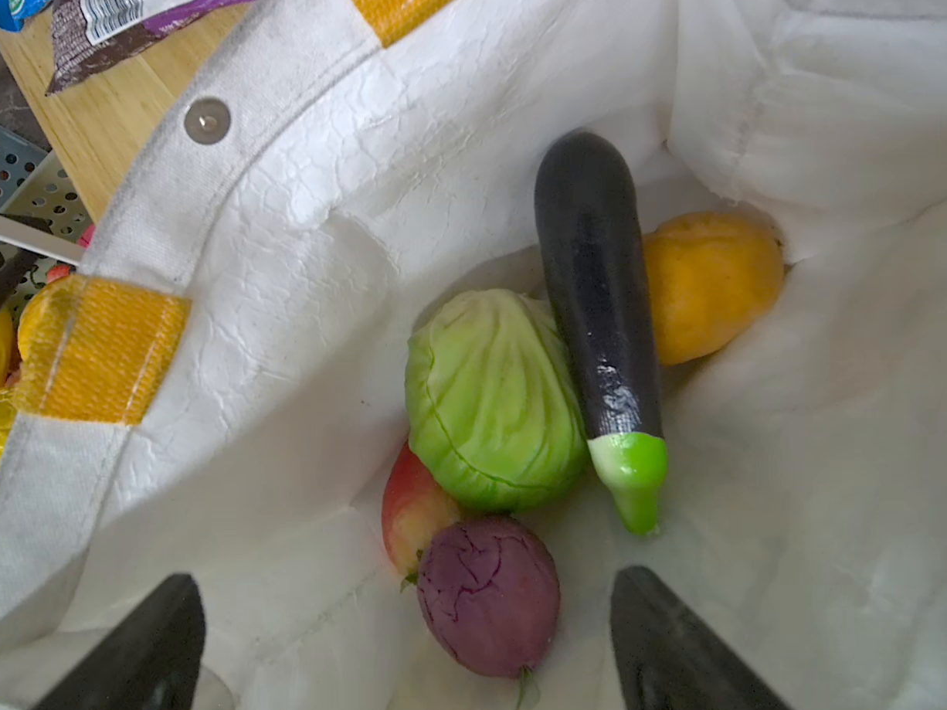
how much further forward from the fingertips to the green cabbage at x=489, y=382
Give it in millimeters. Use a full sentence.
Depth-wise, along the approach, the green cabbage at x=489, y=382 lies in front of the fingers by 115 mm.
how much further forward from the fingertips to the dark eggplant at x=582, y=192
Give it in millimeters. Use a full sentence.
Depth-wise, along the approach, the dark eggplant at x=582, y=192 lies in front of the fingers by 154 mm.
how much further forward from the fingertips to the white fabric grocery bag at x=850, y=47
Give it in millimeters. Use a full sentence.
Depth-wise, along the approach, the white fabric grocery bag at x=850, y=47 lies in front of the fingers by 62 mm.
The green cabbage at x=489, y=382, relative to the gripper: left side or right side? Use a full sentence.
Relative to my fingers, the green cabbage at x=489, y=382 is on my right.
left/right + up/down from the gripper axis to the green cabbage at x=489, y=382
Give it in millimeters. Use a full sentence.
To line the gripper up with the green cabbage at x=489, y=382 in its own frame, it should move 36 mm to the right and 37 mm down.
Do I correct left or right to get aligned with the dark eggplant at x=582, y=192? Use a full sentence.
The side of the gripper that the dark eggplant at x=582, y=192 is on is the right.
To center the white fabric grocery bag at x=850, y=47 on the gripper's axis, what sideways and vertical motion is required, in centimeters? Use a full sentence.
To center the white fabric grocery bag at x=850, y=47 on the tool axis, the gripper moves 9.8 cm to the right and 8.3 cm up.
